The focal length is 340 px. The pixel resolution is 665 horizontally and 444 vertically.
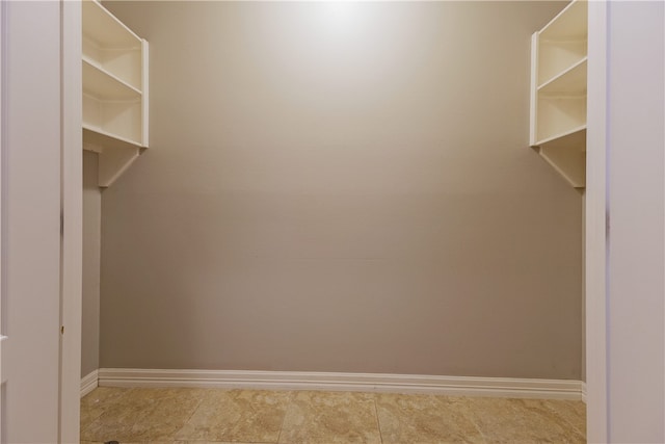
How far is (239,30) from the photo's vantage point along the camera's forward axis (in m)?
2.36

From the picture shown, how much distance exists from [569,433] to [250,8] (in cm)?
327

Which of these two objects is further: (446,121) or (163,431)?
(446,121)

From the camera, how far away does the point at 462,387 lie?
230 cm

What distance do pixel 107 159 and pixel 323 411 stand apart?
2.20 meters

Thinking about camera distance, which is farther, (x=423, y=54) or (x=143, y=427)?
(x=423, y=54)

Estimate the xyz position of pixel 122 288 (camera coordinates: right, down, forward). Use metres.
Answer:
(-1.48, 0.47, 2.43)

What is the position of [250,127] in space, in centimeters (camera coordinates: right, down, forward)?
(-56, -65, 238)

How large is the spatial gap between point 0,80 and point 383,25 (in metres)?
2.18

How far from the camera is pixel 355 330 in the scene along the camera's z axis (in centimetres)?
236

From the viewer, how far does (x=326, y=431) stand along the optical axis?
1.92 meters

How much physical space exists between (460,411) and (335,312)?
0.97m

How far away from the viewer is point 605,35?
863 mm

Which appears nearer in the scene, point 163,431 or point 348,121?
point 163,431

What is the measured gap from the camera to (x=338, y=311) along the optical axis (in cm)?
237

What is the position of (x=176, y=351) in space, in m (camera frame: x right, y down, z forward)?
(-1.08, 0.90, 2.39)

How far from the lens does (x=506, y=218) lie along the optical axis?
2.32 metres

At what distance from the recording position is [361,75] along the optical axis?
92.2 inches

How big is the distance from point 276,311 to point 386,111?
1.56m

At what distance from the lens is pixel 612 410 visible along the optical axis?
33.6 inches

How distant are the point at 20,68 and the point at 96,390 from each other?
2356 millimetres
